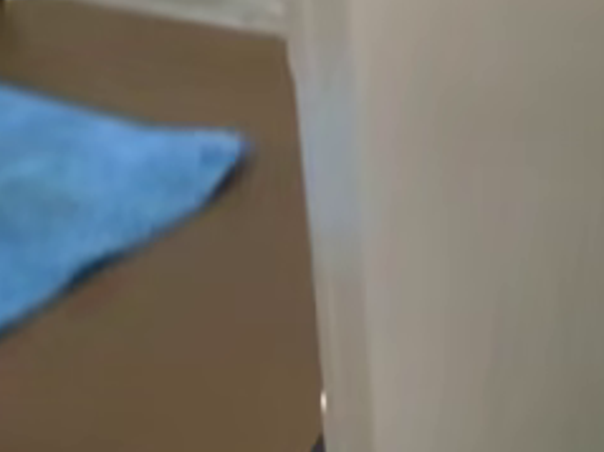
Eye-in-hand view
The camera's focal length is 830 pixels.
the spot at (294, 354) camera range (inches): 14.0
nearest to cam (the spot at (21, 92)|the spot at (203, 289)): spot at (203, 289)
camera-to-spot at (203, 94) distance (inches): 23.9
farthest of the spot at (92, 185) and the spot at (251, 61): spot at (251, 61)
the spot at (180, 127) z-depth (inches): 22.3
